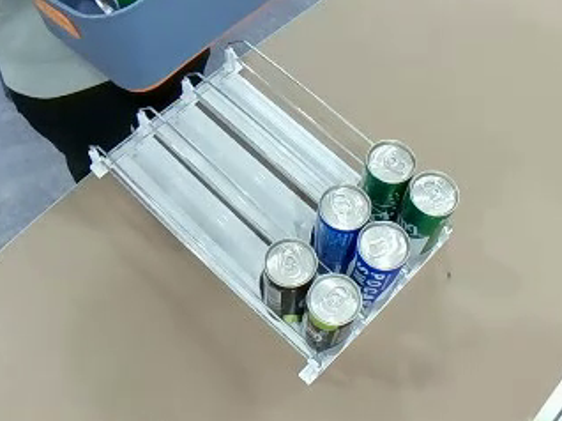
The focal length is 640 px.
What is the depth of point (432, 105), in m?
0.85
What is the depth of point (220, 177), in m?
0.76
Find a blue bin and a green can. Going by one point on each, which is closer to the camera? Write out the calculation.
Blue bin: pixel (128, 41), depth ≈ 49.4 cm
Green can: pixel (391, 161), depth ≈ 64.2 cm
Comparison: 49.4 < 64.2
Answer: blue bin
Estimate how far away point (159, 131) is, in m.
0.78
